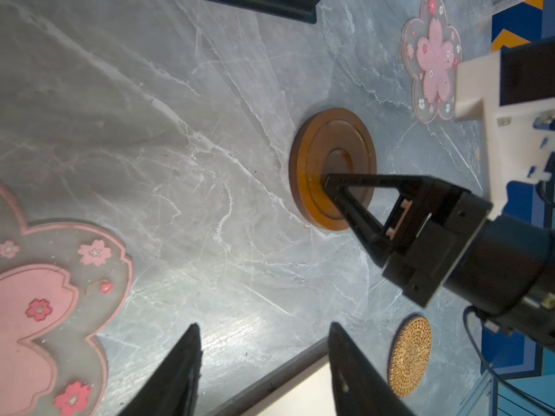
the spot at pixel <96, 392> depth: 14 centimetres.
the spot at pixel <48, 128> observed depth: 12 centimetres.
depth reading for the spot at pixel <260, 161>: 19 centimetres.
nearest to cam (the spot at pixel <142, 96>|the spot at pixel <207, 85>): The spot at pixel <142, 96>.
